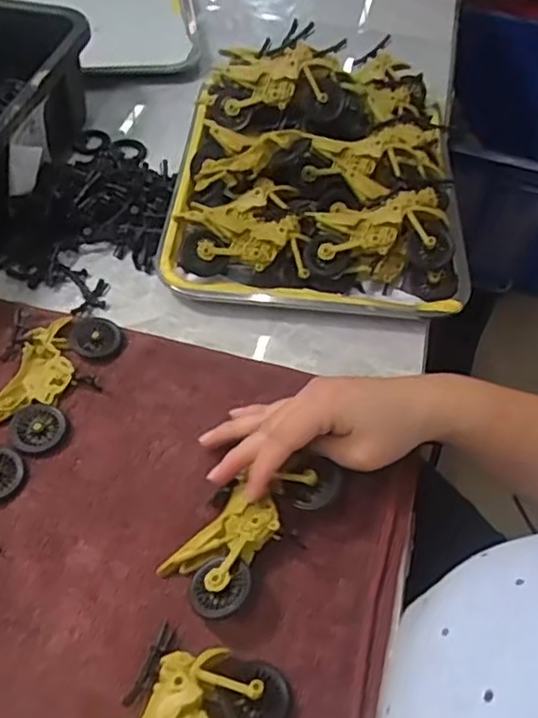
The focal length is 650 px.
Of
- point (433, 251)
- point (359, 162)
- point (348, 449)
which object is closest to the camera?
point (348, 449)

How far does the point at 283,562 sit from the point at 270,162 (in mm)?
335

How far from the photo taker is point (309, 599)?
38.5cm

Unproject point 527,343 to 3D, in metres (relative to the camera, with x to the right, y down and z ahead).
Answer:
(0.697, -0.041, 1.741)

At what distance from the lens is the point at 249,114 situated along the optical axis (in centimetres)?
60.6

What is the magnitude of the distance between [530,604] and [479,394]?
0.168m

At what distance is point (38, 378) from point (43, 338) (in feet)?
0.123

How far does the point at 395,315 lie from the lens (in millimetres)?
522

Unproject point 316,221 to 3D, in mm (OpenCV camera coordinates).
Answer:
(40, -116, 548)

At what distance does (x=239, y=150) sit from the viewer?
0.597m

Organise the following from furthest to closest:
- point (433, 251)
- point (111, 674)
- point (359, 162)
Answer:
point (359, 162) > point (433, 251) > point (111, 674)

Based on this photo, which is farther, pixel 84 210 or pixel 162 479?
pixel 84 210

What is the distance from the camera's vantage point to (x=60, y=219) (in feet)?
1.841

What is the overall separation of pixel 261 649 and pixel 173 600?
2.28 inches

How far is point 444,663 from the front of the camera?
0.975 feet

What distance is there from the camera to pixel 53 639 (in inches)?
14.35

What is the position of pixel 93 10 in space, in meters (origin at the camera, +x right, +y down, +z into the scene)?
(-0.265, -0.528, 0.983)

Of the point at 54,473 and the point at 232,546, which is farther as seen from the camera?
the point at 54,473

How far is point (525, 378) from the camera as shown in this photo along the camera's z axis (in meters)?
1.771

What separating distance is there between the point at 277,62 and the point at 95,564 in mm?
450

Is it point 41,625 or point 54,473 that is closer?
point 41,625

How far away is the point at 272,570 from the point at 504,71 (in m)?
1.049

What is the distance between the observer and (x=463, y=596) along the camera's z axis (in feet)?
1.077
